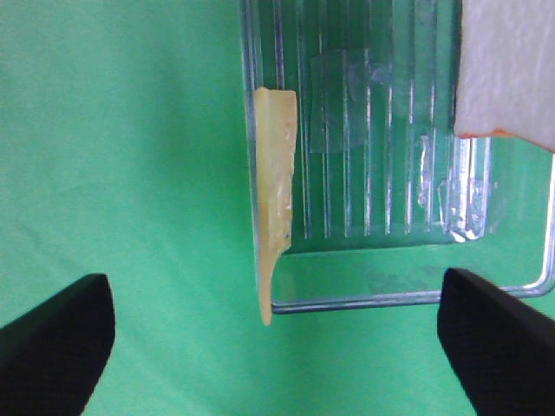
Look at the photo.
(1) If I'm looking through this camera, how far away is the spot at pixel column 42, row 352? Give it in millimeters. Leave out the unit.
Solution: 86
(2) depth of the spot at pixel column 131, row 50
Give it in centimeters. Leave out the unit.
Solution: 20.6
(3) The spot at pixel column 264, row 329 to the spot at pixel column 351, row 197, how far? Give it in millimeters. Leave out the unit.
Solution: 91
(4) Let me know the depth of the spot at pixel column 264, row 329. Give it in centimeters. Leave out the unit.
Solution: 24.5
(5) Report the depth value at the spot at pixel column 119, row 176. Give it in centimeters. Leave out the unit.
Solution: 21.9
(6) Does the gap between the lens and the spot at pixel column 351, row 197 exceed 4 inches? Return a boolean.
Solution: true
